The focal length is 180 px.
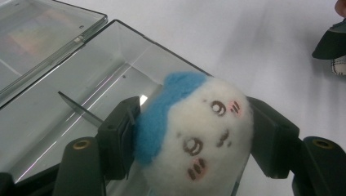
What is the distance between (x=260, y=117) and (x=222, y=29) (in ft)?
0.55

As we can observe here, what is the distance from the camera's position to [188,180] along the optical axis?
61 millimetres

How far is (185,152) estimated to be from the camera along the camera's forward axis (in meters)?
0.06

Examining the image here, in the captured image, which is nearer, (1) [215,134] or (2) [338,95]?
(1) [215,134]

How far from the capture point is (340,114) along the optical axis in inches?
7.30

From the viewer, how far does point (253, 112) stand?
0.248 feet

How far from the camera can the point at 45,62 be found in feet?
0.33

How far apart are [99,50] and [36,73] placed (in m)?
0.04

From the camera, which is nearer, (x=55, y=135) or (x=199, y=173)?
(x=199, y=173)

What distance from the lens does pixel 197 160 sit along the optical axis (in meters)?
0.06

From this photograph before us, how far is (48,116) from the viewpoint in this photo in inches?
4.75

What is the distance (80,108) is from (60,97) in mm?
20

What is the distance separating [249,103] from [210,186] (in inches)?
1.53

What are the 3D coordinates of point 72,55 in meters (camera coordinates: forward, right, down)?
(0.108, -0.061, -0.026)

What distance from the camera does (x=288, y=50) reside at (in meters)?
0.22

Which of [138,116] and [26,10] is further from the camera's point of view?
[26,10]

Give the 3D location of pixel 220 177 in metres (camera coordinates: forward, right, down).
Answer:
(0.064, 0.017, 0.029)
